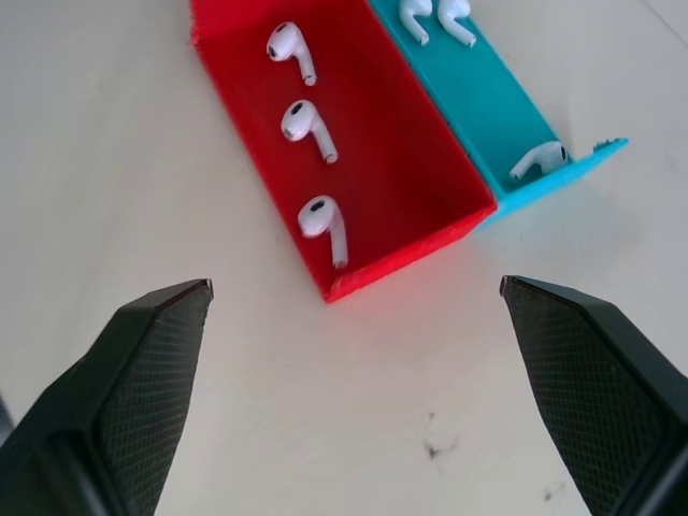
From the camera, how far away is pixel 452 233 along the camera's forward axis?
0.221 metres

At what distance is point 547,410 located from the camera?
83mm

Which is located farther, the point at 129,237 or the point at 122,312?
the point at 129,237

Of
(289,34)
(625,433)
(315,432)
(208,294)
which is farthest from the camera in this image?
(289,34)

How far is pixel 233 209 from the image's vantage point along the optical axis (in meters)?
0.248

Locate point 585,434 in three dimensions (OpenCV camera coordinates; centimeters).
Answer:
(4.2, 3.0, 7.1)

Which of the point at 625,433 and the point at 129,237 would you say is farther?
the point at 129,237

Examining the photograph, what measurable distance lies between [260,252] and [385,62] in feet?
0.441

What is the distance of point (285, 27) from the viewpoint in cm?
27.5

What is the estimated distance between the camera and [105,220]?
0.241 meters

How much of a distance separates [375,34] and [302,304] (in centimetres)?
16.5

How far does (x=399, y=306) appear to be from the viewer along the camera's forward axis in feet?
0.760

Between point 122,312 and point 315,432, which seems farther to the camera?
point 315,432

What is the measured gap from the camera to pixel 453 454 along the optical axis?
0.682 feet

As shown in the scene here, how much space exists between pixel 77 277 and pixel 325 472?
16.7cm

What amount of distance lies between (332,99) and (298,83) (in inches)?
1.02

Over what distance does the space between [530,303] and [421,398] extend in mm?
139

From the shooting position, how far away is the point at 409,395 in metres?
0.216

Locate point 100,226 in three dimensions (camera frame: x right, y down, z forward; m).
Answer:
(-0.136, -0.018, 0.240)

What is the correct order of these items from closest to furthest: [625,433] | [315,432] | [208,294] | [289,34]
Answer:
[625,433] → [208,294] → [315,432] → [289,34]

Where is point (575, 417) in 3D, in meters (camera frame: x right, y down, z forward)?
(0.041, 0.028, 0.073)

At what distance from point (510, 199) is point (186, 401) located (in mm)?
200

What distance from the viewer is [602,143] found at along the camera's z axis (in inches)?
10.36
